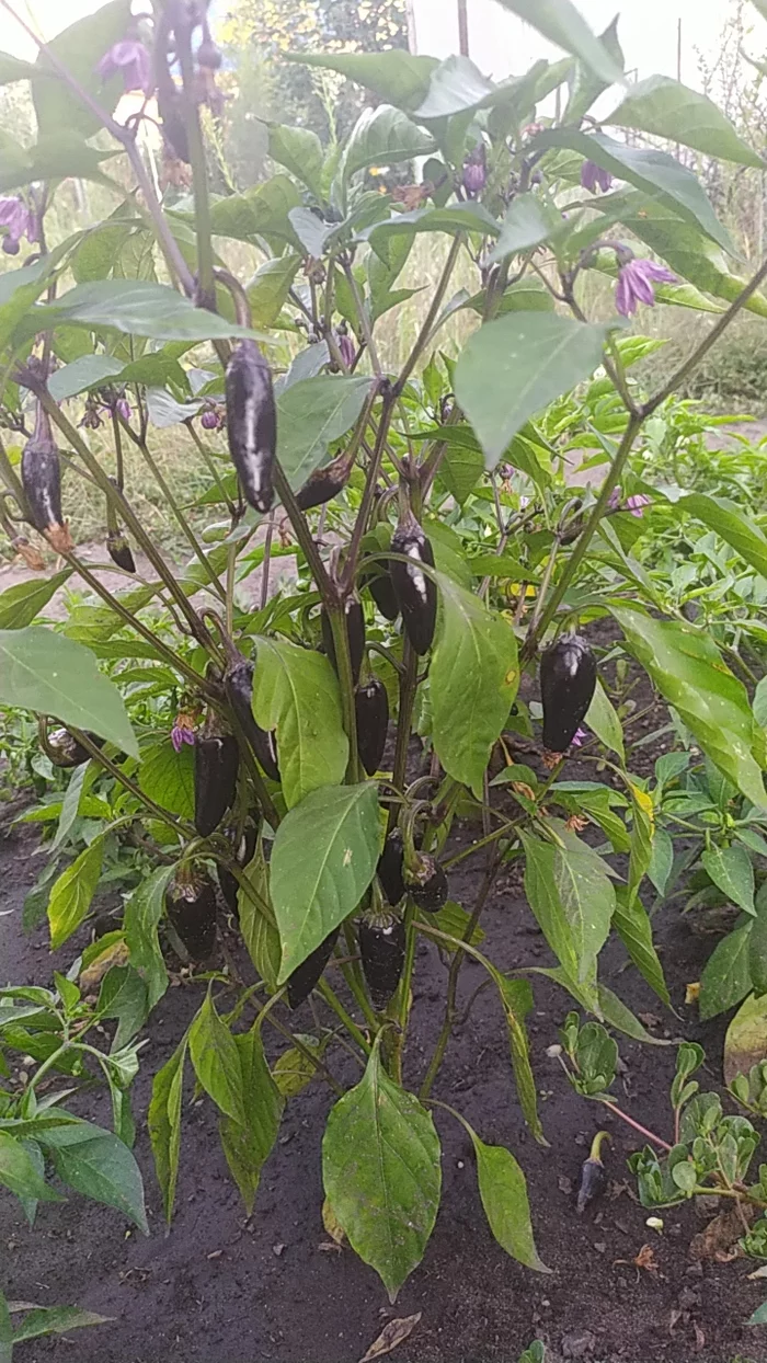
<question>From where the camera sits, does the chili pepper at pixel x=251, y=423 lie nearer than the green leaf at pixel x=384, y=1173? Write 1 for yes and 0 for no.</question>
<answer>1</answer>
<question>I want to know how far the point at x=644, y=110 is from the camera. [centimeters]</question>
<answer>37.6</answer>
<question>How far is the point at x=722, y=848 from where the picture was taken (centimeters)?</question>
<answer>62.8</answer>
<question>How much distance lies between the green leaf at pixel x=384, y=1173 and the chili pepper at pixel x=251, y=423, point to point (centimeters)?</question>
<answer>32.4</answer>
<question>Judge whether the point at x=299, y=934 lies more than 110cm away from the camera. Write 1 for yes and 0 for no.</question>
<answer>0</answer>
